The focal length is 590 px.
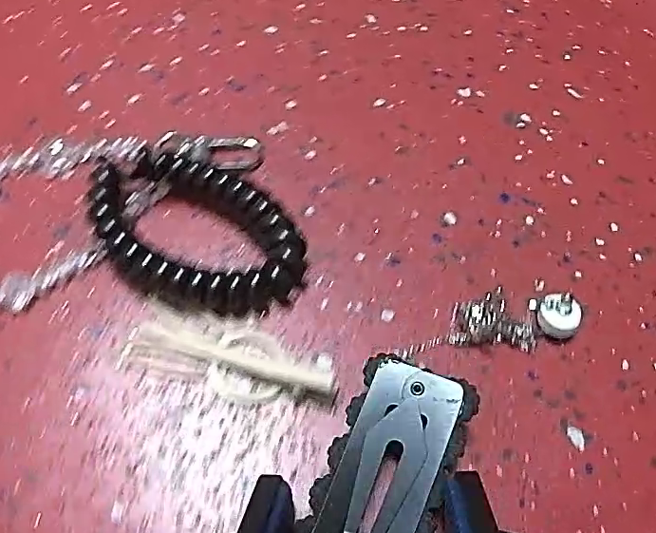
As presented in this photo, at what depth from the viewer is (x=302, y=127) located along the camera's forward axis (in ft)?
0.567

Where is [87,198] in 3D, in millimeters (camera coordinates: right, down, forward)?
(-66, -20, 152)

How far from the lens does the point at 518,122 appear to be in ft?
0.602

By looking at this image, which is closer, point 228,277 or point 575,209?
point 228,277

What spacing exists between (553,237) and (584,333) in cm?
3.1

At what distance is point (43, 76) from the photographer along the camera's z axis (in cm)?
18.0

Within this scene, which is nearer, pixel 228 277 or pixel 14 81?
pixel 228 277

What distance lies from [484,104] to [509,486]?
4.80 inches

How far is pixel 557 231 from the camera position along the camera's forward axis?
6.38 inches

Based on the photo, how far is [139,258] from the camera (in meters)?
0.138

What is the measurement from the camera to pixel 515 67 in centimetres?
19.8

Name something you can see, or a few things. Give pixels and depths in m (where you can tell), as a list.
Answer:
- black coil bracelet [197, 252]
- cream clip [239, 360]: 0.133 m
- silver charm chain [514, 321]
- clear bead chain [2, 241]

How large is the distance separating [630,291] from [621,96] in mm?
89

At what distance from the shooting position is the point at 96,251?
14.7cm

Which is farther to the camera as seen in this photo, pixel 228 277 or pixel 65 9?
pixel 65 9

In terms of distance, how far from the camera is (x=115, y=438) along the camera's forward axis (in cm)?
12.4

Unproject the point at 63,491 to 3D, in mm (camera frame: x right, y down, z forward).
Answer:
(-61, 49, 116)

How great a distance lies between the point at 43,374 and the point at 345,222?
0.286 ft
